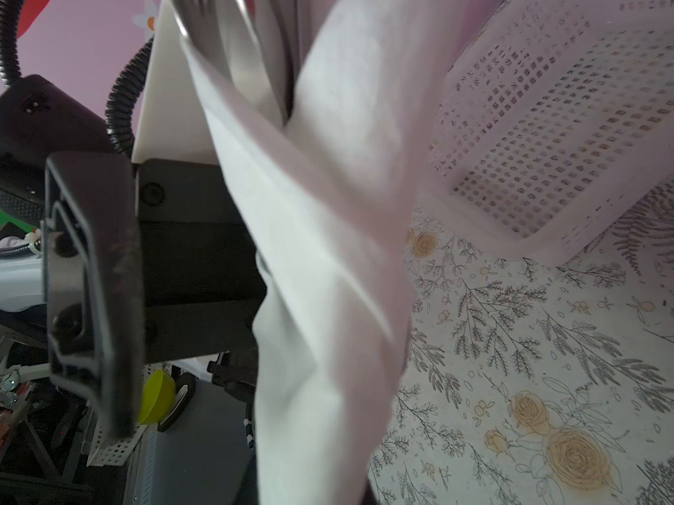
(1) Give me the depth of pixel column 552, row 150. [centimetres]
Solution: About 40.4 centimetres.
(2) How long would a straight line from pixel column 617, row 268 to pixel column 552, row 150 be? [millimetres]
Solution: About 155 millimetres.
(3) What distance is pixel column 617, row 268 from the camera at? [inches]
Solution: About 12.4 inches.
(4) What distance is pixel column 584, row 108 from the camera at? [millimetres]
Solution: About 401 millimetres.
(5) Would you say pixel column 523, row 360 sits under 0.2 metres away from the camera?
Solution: No.
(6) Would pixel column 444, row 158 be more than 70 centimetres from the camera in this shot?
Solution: No.
